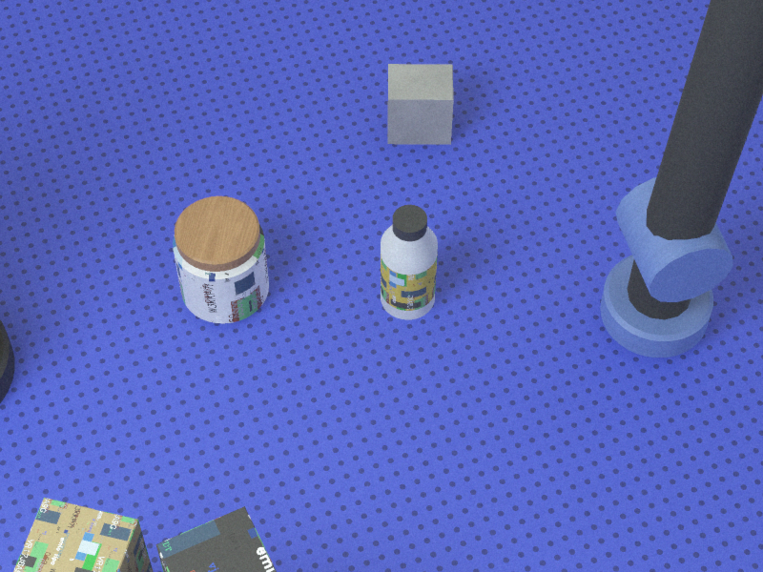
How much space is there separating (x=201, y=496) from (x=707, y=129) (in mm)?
516

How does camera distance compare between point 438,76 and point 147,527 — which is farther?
point 438,76

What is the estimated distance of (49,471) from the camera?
1.341 m

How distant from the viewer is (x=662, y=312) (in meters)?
1.378

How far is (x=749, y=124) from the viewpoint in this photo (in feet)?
3.890

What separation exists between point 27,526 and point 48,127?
0.436 m

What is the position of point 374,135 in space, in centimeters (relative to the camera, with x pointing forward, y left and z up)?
(155.1, 0.7, 14.8)

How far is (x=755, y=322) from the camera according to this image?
1.428 metres

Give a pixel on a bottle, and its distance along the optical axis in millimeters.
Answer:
(408, 264), 1359 millimeters

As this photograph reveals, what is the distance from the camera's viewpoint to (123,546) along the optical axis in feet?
3.535

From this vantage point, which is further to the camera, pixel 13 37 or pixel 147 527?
pixel 13 37

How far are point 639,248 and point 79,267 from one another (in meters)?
0.517

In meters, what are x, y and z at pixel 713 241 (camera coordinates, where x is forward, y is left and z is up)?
(1.294, -0.274, 0.036)

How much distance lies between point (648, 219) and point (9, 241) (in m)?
0.597

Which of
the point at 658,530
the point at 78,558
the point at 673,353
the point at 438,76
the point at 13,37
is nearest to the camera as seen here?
the point at 78,558

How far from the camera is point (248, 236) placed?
4.469 feet

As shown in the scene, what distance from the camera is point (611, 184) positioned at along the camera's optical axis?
4.979 ft

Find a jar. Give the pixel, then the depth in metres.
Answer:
[220, 259], 1.348 metres

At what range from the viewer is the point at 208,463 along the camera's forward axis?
134.5 centimetres
